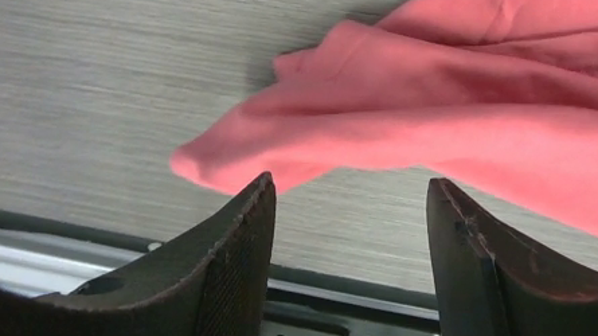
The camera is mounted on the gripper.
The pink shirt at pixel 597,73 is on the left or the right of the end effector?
right
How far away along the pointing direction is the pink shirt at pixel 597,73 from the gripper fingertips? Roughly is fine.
10cm
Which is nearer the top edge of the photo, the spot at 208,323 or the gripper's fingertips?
the gripper's fingertips
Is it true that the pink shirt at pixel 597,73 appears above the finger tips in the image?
yes
